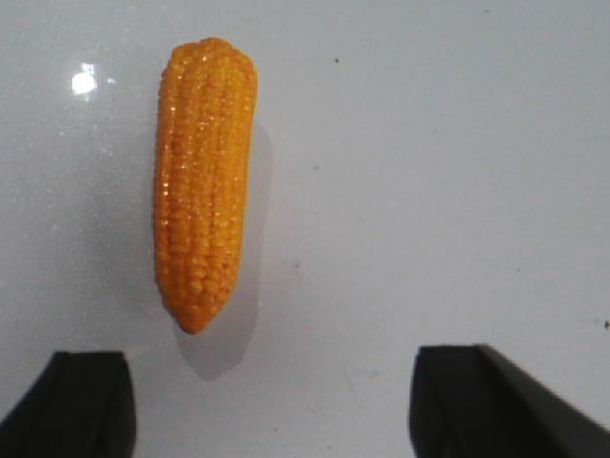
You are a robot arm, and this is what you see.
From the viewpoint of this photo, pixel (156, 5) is 35.0 cm away.
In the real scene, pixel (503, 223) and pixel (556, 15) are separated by 13.8 cm, point to point.
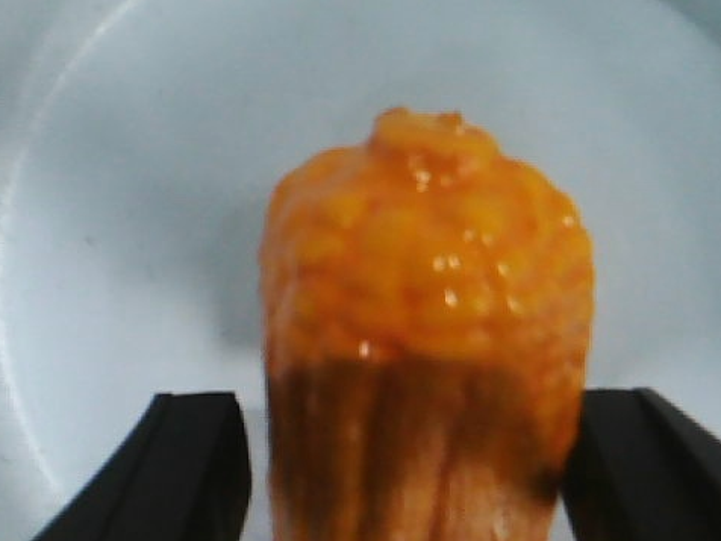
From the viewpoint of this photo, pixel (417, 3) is 13.7 cm away.
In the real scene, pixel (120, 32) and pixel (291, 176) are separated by 6.1 cm, point to point.
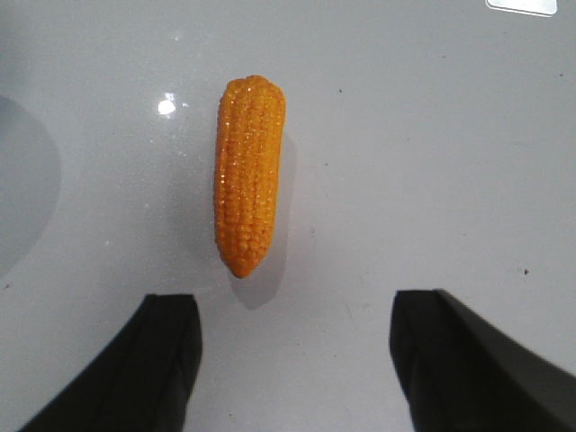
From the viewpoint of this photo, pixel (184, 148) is 32.6 cm away.
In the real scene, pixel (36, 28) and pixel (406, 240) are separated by 32.9 cm, point to point.
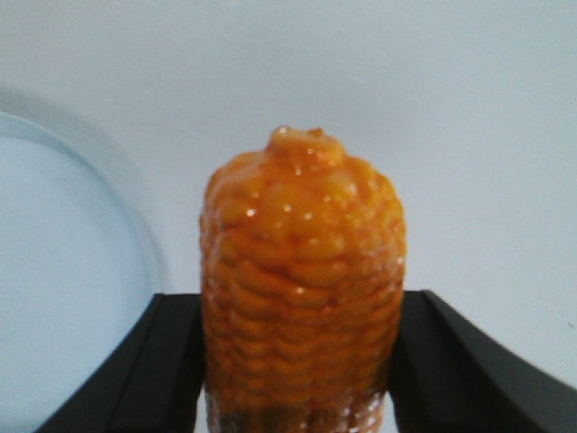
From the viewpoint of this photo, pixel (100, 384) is 7.9 cm away.
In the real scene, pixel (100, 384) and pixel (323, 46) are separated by 21.0 cm, point to point.
